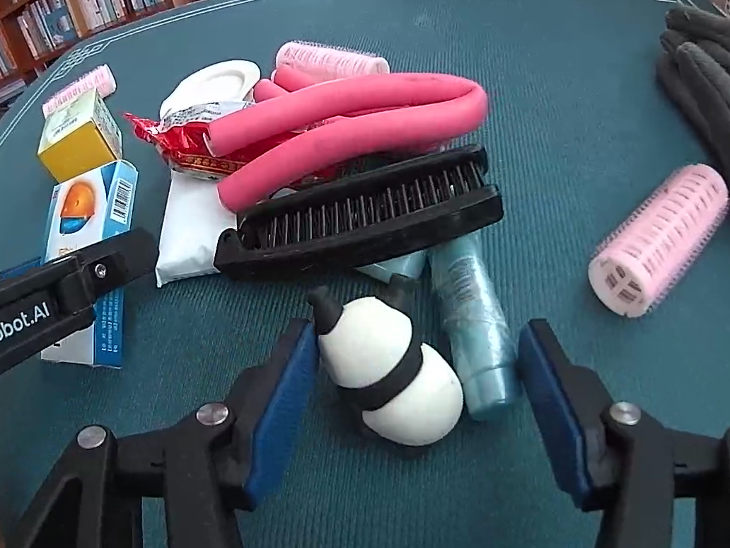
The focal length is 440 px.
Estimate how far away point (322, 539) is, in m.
0.102
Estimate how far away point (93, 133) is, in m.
0.202
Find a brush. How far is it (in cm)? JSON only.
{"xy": [363, 217], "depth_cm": 14.8}
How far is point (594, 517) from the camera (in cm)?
9.8
